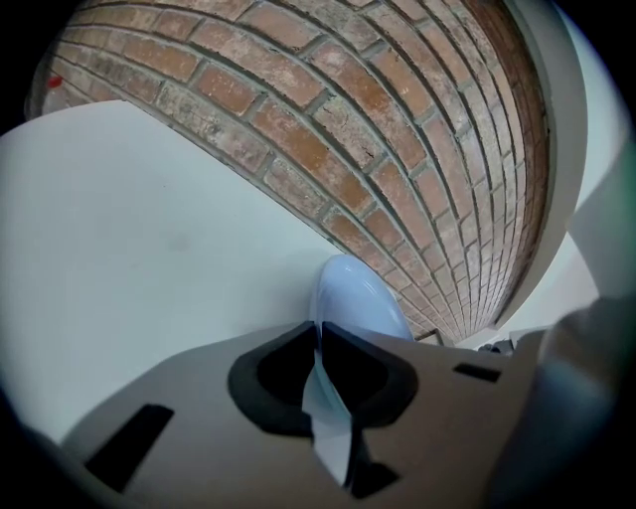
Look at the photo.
Prompt: Nearer to camera: the spot at pixel (383, 256), or the spot at pixel (183, 282)?
Response: spot at pixel (183, 282)

Prompt: Distance from the spot at pixel (383, 256) to the spot at pixel (392, 265) (millimeters)? Just the number.
Response: 47

Prompt: Depth-wise, which is further back, the spot at pixel (192, 271) or the spot at pixel (392, 265)?
Response: spot at pixel (392, 265)

Prompt: Depth comparison between the spot at pixel (285, 163) and the spot at pixel (432, 296): which is farther?
Response: spot at pixel (432, 296)

